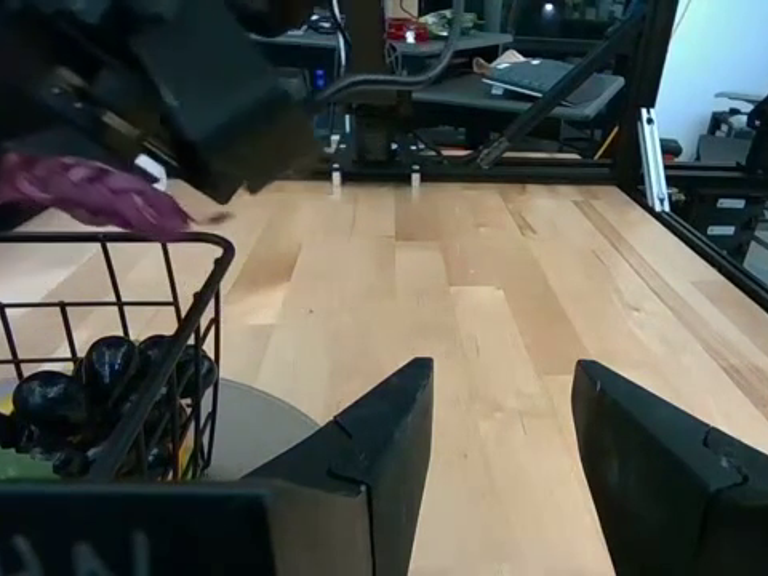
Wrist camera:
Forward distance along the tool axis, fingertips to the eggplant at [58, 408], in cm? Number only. 8.4
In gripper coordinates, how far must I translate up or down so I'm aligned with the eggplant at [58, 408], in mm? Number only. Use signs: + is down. 61
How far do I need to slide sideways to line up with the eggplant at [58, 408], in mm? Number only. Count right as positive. -175
